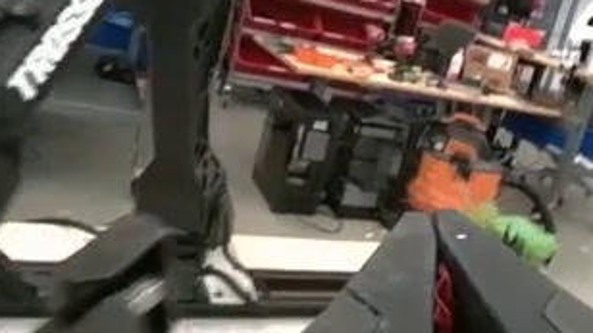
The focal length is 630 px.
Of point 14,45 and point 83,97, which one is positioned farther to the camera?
point 83,97

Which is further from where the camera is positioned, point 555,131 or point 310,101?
point 555,131

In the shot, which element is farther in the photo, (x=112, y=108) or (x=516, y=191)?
(x=516, y=191)

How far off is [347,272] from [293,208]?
234.5 cm

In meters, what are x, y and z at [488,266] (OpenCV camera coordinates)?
(0.025, 0.013, 0.080)

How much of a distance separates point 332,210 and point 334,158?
0.896ft

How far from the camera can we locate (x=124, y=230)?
0.21 meters

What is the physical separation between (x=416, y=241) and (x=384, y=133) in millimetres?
3141

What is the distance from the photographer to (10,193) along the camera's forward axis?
0.29 meters

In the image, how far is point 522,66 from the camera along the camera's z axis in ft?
12.50

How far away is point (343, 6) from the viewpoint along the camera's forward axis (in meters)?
4.36

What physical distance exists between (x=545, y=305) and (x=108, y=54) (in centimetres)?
357.1

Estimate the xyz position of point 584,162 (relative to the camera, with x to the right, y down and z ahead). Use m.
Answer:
(1.764, -0.021, 3.652)

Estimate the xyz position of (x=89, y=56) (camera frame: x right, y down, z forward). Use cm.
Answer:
(-109.0, -59.0, 342.3)

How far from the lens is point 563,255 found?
128.24 inches

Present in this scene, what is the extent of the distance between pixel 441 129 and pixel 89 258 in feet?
10.26

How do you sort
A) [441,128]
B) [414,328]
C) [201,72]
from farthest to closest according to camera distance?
[441,128] > [201,72] > [414,328]

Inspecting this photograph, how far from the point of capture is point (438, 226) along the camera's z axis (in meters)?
0.10

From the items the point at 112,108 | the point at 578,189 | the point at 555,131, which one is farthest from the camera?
the point at 578,189

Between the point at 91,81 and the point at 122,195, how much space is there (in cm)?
69.0

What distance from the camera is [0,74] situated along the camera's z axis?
28.8 cm

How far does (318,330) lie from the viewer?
2.61 inches

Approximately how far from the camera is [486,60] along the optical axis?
3659 mm
